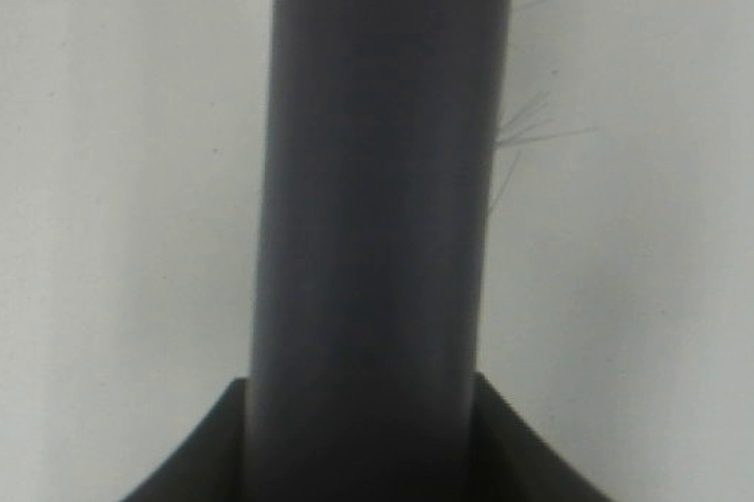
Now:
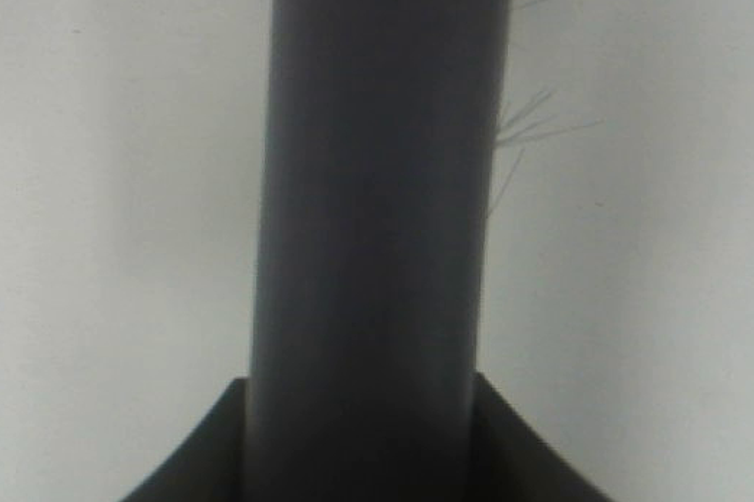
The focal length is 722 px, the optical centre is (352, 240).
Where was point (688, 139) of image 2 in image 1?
[742, 246]
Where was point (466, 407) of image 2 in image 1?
on the gripper
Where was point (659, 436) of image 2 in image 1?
out of view
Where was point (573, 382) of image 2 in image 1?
[647, 477]
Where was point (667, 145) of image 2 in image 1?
[724, 250]
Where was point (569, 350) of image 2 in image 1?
[642, 445]
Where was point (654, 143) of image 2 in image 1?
[712, 249]
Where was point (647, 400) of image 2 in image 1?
[717, 497]
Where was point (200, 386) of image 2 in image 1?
hidden
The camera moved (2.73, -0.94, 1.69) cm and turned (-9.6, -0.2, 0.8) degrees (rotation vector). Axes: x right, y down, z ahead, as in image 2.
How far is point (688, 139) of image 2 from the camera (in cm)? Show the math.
In image 1: (742, 246)
Lens distortion: small
Without the rotation = (742, 246) rotated by (9.6, 0.2, -0.8) degrees = (750, 118)
Parallax in x = 750 - 688 = 62 px
Pixels from centre = 750 - 352 = 398 px
Depth = (focal length × move right - pixels from centre × move ahead) / parallax = (722 × 2.73 - 398 × 1.69) / 62 = (1971.06 - 672.62) / 62 = 1298.44 / 62 = 20.9 cm
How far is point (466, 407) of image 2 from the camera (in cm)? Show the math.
In image 1: it moves with the camera, so can't triangulate
Depth ≈ 9.9 cm
